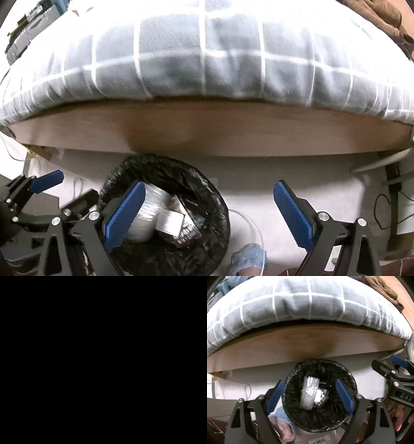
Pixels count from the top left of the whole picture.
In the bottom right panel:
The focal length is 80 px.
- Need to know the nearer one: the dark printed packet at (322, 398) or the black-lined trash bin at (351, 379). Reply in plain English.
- Of the dark printed packet at (322, 398) and the black-lined trash bin at (351, 379), the camera is closer to the black-lined trash bin.
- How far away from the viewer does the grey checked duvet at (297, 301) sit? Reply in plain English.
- The grey checked duvet at (297, 301) is at a depth of 77 mm.
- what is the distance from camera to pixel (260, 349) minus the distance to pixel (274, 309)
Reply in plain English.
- Along the depth axis, pixel (260, 349) lies beyond pixel (274, 309) by 101 mm.
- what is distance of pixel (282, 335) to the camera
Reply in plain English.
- By my estimate, pixel (282, 335) is 150 mm from the camera.
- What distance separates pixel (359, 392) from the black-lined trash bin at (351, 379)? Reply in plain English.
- Going straight from pixel (359, 392) to the black-lined trash bin at (351, 379) covers 369 mm.
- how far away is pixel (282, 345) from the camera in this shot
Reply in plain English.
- Relative to the camera, pixel (282, 345) sits at a depth of 185 mm.
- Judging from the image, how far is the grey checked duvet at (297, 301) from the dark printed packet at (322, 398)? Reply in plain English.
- Between the grey checked duvet at (297, 301) and the dark printed packet at (322, 398), the distance is 469 mm.
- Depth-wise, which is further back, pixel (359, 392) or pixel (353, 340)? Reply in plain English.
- Of pixel (359, 392) and pixel (353, 340), the one sitting further away is pixel (359, 392).
